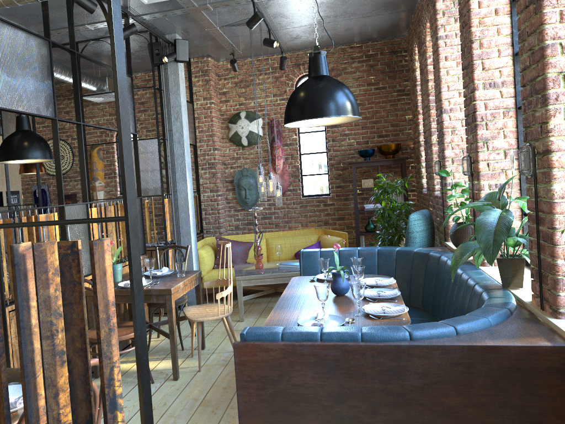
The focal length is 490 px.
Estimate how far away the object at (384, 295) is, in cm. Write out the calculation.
Edges: (364, 294), (400, 294)
Actual size ≈ 24.6 cm
Size in pixels = 400 − 364 = 36 px
Distance = focal length × actual size ÷ size in pixels = 490 × 24.6 ÷ 36 = 334.8 cm
